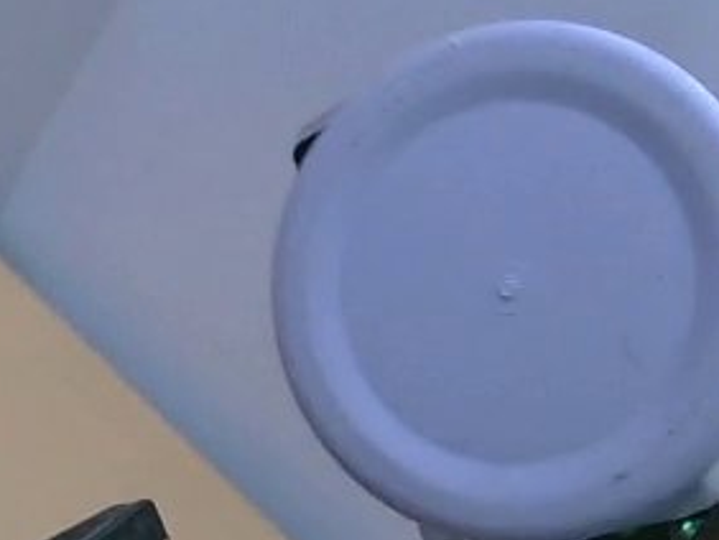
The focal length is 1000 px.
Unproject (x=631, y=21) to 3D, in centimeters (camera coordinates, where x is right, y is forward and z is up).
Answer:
(20.3, 75.2, 18.3)

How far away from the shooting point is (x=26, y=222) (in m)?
1.005

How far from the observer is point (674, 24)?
739 millimetres

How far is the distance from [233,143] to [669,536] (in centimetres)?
62.4

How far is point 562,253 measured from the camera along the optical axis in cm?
12.0

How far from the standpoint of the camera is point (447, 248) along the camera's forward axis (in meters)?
0.126

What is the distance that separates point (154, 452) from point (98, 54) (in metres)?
0.355

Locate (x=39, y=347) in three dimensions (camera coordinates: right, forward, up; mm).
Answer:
(-279, 910, -71)

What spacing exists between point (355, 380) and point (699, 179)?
4.9 centimetres

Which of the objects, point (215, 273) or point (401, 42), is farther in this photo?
point (215, 273)

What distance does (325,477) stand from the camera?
2.989 feet

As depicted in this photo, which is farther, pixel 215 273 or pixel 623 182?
pixel 215 273

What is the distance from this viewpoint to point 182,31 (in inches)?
35.71

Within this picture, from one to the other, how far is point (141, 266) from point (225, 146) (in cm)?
14.4

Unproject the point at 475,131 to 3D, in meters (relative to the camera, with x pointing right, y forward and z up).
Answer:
(0.015, 0.126, 0.017)

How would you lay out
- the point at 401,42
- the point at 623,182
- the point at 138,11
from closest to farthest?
the point at 623,182
the point at 401,42
the point at 138,11

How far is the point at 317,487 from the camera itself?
3.002 ft

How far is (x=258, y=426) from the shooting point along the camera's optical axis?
93.2cm

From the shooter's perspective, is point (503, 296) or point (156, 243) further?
point (156, 243)

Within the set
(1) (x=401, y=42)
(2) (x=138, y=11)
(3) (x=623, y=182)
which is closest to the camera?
(3) (x=623, y=182)

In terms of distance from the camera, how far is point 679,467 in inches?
4.38

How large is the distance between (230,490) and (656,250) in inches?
32.66

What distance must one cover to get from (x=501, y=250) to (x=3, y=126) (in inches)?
34.65
